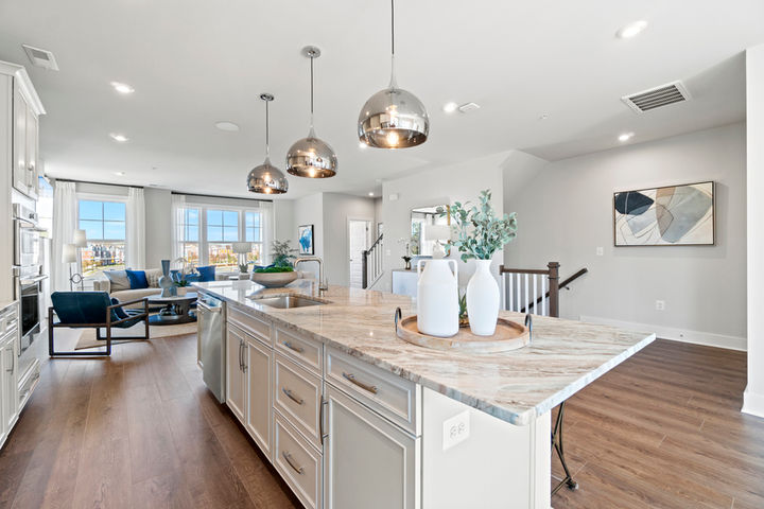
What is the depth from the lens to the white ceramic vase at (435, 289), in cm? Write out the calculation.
Opposite edges: (438, 242), (438, 337)
True span across the view ~ 33.8 cm
Span in the image = 337 - 242 = 95 px
Focal length ~ 340 px
Depth = focal length * true span / span in the image = 340 * 33.8 / 95 = 121.0 cm
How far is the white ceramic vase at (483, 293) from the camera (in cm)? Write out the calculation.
Opposite edges: (483, 259), (483, 336)
True span across the view ~ 27.7 cm
Span in the image = 336 - 259 = 77 px
Depth = focal length * true span / span in the image = 340 * 27.7 / 77 = 122.3 cm
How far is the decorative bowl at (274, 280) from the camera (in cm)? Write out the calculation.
Opposite edges: (251, 279), (298, 277)
True span across the view ~ 38.3 cm
Span in the image = sqrt((298 - 251)**2 + (279 - 277)**2) = 47 px
Depth = focal length * true span / span in the image = 340 * 38.3 / 47 = 277.1 cm
